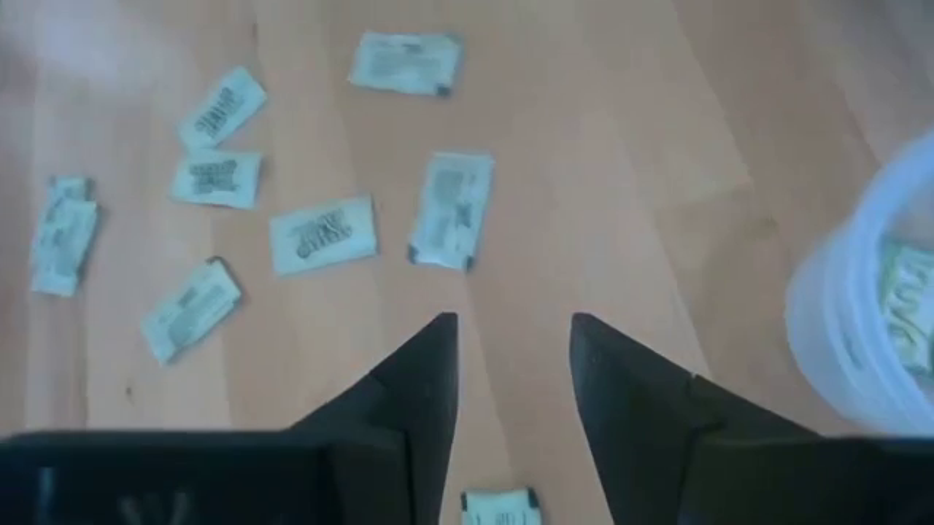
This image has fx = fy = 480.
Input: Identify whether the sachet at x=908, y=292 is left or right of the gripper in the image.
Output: right
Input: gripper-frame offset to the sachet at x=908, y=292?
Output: right: 6.4 inches, down: 0.8 inches, forward: 2.8 inches
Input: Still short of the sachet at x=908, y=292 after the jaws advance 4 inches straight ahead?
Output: no
